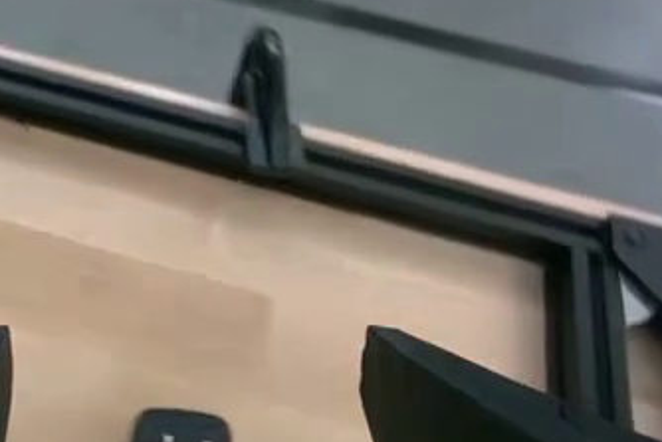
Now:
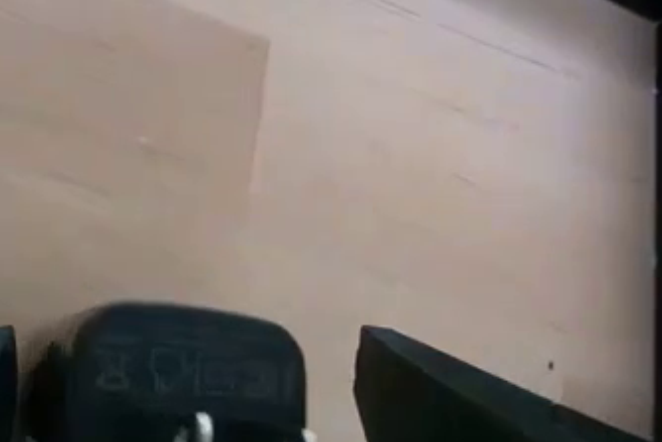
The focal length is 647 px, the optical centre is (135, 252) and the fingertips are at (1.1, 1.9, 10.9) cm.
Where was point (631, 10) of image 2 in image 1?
[518, 261]
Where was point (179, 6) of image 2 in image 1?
[220, 282]
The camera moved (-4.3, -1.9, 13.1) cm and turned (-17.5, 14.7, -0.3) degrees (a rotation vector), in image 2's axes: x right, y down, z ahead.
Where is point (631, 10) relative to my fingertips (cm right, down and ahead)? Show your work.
Same point in image 1: (518, 261)
Lens distortion: small
With the camera's turn undone = (518, 261) rotated by (17.5, -14.7, 0.3) degrees = (330, 68)
Parallax in x = 330 - 631 = -301 px
Pixels from centre = 330 - 135 = 195 px
Depth = (focal length × move right - pixels from centre × move ahead) / parallax = (647 × (-4.3) - 195 × 13.1) / (-301) = (-2782.1 - 2554.5) / (-301) = -5336.6 / (-301) = 17.7 cm
Right of the camera ≈ 13.8 cm
Down from the camera ≈ -6.7 cm
From the fingertips = (right, down, depth) - fingertips = (13.8, -6.7, 17.7) - (1.1, 1.9, 10.9) = (12.7, -8.6, 6.8) cm
Would the fingertips close on that exact spot? no
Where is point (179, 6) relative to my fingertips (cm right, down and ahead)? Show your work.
Same point in image 1: (220, 282)
Lens distortion: small
With the camera's turn undone = (220, 282) rotated by (17.5, -14.7, 0.3) degrees = (52, 79)
Parallax in x = 52 - 179 = -127 px
Pixels from centre = 52 - 135 = -83 px
Depth = (focal length × move right - pixels from centre × move ahead) / parallax = (647 × (-4.3) - (-83) × 13.1) / (-127) = (-2782.1 - (-1087.3)) / (-127) = -1694.8 / (-127) = 13.3 cm
Right of the camera = (x - centre x) × depth / focal length = (179 - 135) × 13.3 / 647 = 0.9 cm
Down from the camera = (y - centre y) × depth / focal length = (6 - 252) × 13.3 / 647 = -5.1 cm
From the fingertips = (right, down, depth) - fingertips = (0.9, -5.1, 13.3) - (1.1, 1.9, 10.9) = (-0.2, -7.0, 2.4) cm
Would the fingertips close on that exact spot? no
